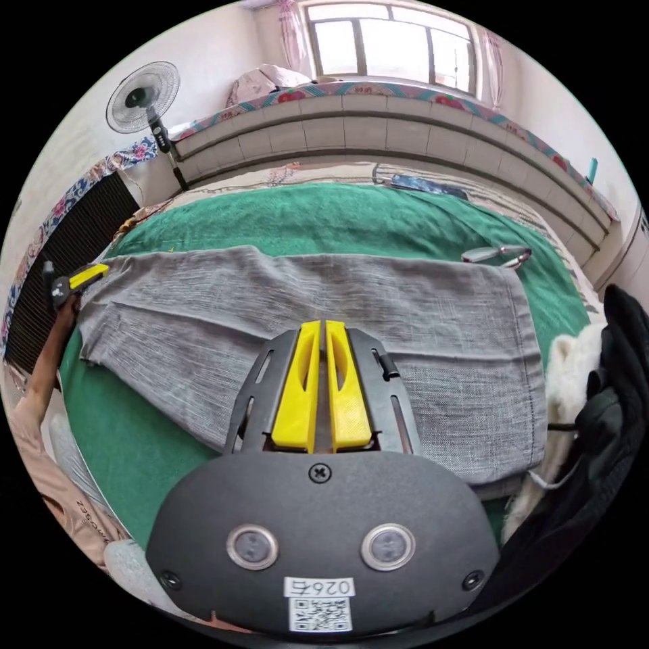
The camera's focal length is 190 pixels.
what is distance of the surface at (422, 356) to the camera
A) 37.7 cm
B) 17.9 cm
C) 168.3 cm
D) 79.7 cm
B)
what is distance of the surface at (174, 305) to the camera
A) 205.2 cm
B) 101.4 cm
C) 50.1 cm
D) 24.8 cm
D)
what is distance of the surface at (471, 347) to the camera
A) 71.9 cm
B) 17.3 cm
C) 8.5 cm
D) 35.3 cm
B)
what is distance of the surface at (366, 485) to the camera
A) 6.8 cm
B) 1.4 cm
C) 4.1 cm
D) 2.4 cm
C)
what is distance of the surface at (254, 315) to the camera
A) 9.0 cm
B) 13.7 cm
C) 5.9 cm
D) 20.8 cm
D)
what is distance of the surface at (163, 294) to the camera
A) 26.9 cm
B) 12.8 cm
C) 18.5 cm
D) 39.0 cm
A)
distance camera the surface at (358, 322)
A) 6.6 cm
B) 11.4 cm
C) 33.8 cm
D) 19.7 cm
D)
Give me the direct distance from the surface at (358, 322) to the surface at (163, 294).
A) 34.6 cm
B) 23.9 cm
A)
